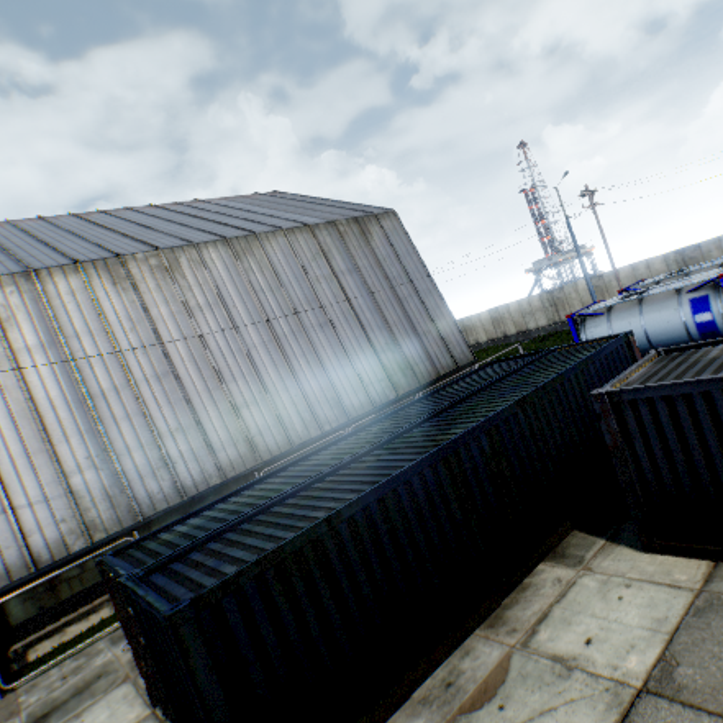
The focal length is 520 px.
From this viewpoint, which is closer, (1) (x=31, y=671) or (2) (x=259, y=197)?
(1) (x=31, y=671)

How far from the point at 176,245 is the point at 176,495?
10.3 m

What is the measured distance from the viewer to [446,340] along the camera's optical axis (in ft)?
90.9

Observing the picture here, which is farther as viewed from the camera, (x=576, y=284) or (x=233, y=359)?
(x=576, y=284)

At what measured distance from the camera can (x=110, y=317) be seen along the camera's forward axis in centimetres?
2059

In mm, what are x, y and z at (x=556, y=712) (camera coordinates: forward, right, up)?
(6600, 2491, -4415)

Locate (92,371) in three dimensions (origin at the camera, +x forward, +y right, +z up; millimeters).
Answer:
(19648, -9207, -255)

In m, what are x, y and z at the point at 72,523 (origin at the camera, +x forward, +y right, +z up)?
(17.82, -8.79, -4.95)

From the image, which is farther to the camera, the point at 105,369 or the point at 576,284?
the point at 576,284

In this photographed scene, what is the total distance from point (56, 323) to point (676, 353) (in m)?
19.4

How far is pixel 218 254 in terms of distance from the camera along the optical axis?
77.2 feet

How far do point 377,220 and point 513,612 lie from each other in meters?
23.2

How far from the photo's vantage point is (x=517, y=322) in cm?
4609

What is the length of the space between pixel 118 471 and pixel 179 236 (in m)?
10.6

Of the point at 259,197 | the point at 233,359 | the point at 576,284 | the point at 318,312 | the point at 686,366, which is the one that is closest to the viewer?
the point at 686,366

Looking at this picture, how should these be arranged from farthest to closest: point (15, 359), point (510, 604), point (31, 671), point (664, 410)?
point (15, 359), point (31, 671), point (510, 604), point (664, 410)

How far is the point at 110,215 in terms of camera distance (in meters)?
30.8

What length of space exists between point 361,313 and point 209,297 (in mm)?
7068

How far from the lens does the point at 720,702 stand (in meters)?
5.70

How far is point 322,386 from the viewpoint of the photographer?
2340 centimetres

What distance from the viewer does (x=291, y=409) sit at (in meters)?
22.4

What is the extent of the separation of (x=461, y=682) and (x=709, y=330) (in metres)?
16.9

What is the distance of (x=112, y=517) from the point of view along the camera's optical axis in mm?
18313
